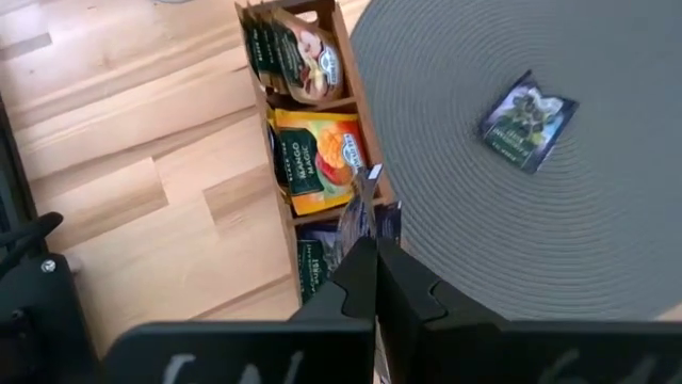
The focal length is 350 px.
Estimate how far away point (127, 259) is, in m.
0.28
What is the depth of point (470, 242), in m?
0.28
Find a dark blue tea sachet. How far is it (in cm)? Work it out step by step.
Position in the image: (526, 121)
Endpoints: (503, 156), (543, 95)
Apparent size = √((543 − 503)² + (156 − 95)²) = 73 px
Real size ≈ 6.3 cm
Depth = focal length × real size / apparent size = 350 × 6.3 / 73 = 30.2 cm
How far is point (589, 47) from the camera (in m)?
0.32
